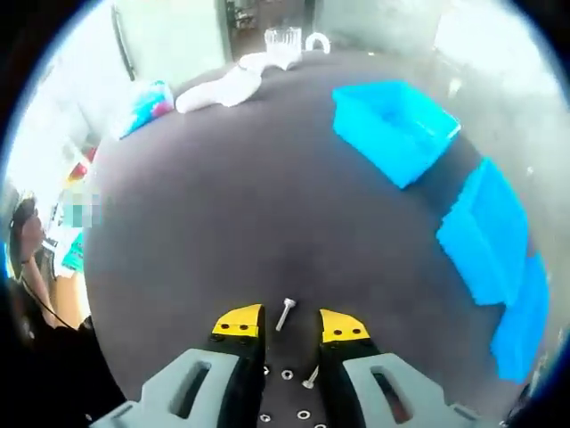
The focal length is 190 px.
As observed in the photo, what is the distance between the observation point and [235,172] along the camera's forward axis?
6.96 inches

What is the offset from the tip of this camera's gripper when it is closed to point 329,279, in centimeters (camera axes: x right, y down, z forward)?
(1.5, -1.0, 0.8)

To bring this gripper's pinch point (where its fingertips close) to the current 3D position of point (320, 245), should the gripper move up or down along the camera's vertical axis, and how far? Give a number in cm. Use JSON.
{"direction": "up", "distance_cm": 3.5}

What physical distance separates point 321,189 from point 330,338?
4.97 inches

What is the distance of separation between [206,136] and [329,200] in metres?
0.170

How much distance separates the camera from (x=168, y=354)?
0.102 m

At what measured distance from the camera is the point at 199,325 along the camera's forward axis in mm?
117

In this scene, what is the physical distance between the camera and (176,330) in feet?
0.371

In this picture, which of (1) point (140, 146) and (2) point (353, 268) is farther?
(1) point (140, 146)

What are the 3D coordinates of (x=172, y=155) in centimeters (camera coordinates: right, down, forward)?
(-15.4, -8.0, 19.0)

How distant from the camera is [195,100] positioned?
0.706ft

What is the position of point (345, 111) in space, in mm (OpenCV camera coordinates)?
(52, -114, 170)

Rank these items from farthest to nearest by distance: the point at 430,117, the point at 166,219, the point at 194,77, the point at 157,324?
the point at 194,77
the point at 430,117
the point at 166,219
the point at 157,324

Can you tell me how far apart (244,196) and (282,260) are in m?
0.068

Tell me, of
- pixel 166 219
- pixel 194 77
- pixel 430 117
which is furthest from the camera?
pixel 194 77

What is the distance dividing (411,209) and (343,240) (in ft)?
0.267

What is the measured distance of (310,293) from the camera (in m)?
0.132

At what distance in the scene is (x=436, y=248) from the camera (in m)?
0.146

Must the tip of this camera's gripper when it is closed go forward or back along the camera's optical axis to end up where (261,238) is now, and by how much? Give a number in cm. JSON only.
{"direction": "forward", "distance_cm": 2.1}

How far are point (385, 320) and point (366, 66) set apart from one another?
52.6 centimetres

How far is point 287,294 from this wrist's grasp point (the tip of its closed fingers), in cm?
1.8

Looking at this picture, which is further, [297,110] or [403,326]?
[297,110]

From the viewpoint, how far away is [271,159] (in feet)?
0.603

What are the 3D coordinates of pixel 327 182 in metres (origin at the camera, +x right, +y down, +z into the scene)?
(0.030, -0.035, 0.173)

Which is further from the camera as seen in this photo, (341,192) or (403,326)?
(341,192)

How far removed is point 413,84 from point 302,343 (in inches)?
22.27

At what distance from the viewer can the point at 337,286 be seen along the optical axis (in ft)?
0.439
